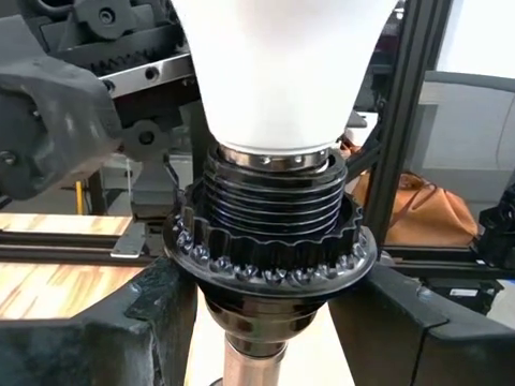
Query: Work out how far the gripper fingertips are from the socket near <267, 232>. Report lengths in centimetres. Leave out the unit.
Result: 3.4
